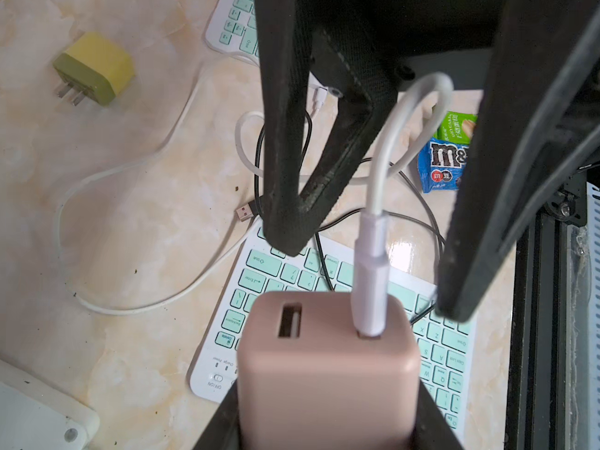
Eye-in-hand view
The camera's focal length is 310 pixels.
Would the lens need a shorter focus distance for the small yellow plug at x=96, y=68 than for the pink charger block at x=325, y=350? no
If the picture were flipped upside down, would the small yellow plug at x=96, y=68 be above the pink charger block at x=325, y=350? no
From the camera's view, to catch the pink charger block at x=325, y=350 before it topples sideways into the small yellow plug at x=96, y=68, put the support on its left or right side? left
